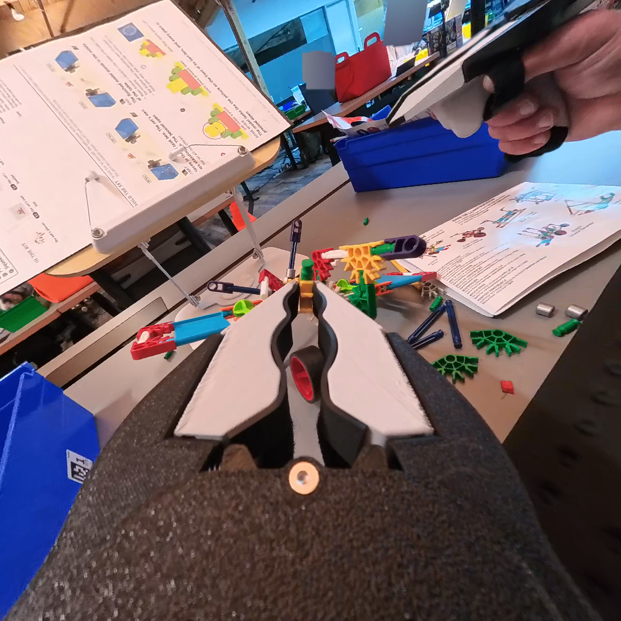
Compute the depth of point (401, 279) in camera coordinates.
0.263 m.

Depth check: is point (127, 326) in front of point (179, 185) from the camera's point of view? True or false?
False.

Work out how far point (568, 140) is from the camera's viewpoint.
0.255 m.

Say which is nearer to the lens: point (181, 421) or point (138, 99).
Point (181, 421).

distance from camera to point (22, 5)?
3.622 m.

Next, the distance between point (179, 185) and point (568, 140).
0.406 m.

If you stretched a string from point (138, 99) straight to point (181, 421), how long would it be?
0.457 m.

